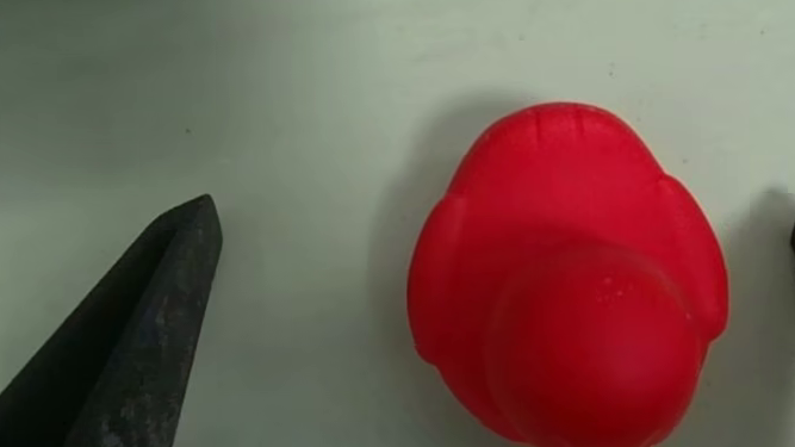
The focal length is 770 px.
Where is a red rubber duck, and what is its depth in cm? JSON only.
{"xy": [569, 302], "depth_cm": 8.9}
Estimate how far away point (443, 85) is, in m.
0.132
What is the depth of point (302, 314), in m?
0.129
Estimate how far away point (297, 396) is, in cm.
12.8
